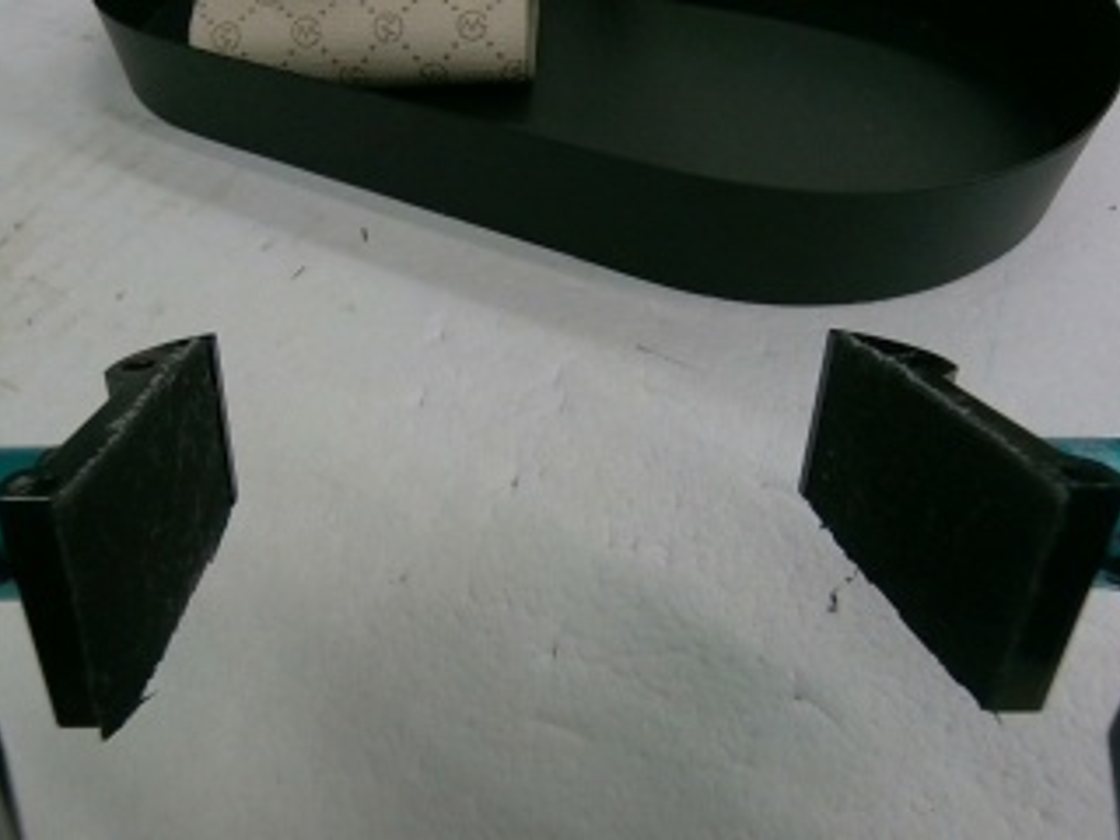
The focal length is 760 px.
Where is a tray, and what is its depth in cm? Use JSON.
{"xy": [771, 148], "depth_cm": 20.3}
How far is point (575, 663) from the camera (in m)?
0.12
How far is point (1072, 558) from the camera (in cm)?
6.8
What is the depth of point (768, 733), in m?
0.11
